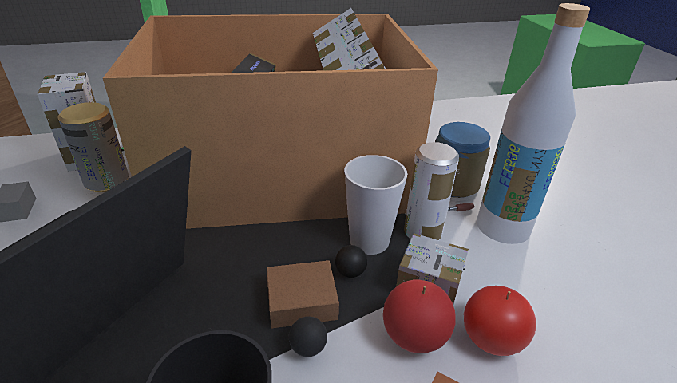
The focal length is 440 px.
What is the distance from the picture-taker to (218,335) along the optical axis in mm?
343

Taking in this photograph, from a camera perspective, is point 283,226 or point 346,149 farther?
point 283,226

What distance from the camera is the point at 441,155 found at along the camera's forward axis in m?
0.532

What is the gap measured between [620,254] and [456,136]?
273 mm

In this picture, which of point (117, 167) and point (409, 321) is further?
point (117, 167)

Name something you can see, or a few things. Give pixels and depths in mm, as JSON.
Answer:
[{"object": "ball", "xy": [307, 337], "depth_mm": 433}, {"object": "box", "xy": [433, 263], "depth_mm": 497}, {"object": "cup", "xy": [373, 203], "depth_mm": 519}, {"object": "block", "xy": [16, 201], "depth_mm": 602}]

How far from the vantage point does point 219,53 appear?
2.385 feet

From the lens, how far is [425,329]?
423 millimetres

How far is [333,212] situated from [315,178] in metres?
0.067

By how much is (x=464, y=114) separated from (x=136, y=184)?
2.392 ft

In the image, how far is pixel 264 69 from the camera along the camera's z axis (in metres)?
0.670

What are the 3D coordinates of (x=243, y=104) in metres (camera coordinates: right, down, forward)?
(-0.112, -0.102, 0.518)

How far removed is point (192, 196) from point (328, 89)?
0.757 ft

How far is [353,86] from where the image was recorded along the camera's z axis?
52.4 cm

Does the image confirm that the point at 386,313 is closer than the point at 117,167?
Yes

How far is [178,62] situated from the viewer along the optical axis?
72.6 cm

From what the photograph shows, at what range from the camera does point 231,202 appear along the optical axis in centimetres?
59.7

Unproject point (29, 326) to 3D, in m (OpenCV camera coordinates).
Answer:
(-0.251, 0.110, 0.356)
